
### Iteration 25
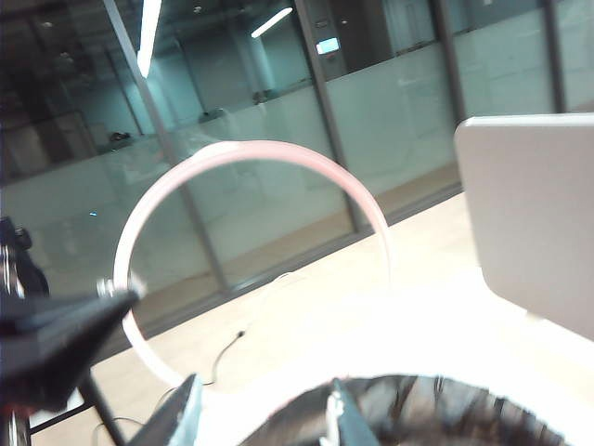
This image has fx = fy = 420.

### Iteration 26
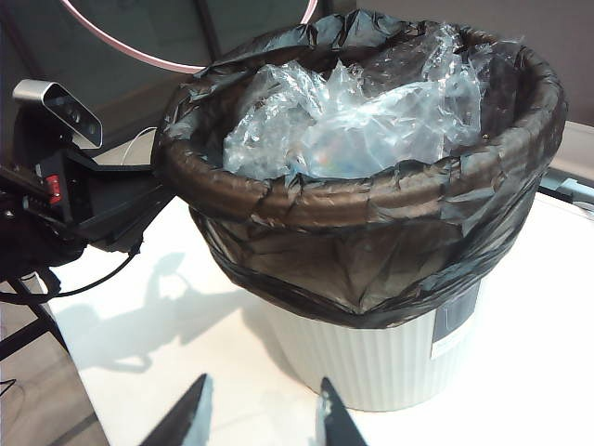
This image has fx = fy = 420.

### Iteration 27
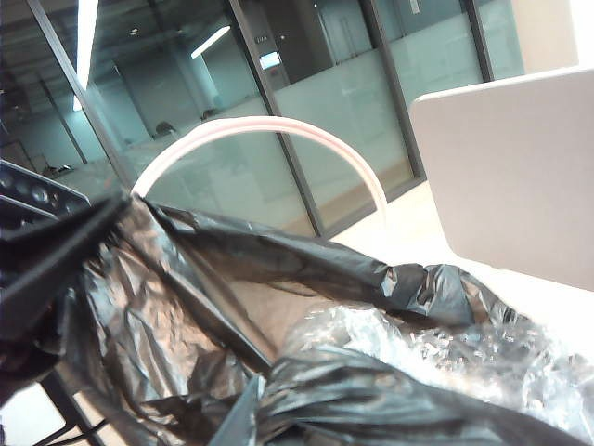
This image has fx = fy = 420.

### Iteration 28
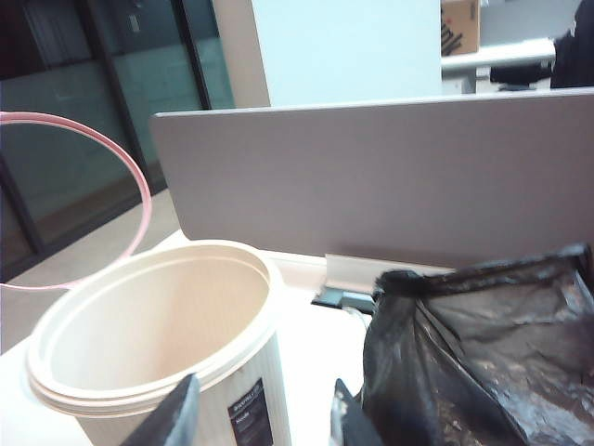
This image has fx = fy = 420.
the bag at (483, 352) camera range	0.3 m
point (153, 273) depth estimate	0.5 m
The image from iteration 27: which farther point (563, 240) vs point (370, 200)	point (370, 200)
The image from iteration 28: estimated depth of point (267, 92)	2.1 m
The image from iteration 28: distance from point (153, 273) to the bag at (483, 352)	0.4 m
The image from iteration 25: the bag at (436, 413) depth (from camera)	0.3 m
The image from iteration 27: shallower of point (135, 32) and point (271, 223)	point (135, 32)
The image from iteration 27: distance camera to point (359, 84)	3.3 m
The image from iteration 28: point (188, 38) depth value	4.0 m
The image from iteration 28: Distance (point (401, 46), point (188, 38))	2.6 m
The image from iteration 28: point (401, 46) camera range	2.2 m
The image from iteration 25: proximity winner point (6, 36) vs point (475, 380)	point (475, 380)
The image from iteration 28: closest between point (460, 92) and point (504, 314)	point (504, 314)
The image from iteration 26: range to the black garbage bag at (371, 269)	0.2 m
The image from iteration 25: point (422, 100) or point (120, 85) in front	point (120, 85)
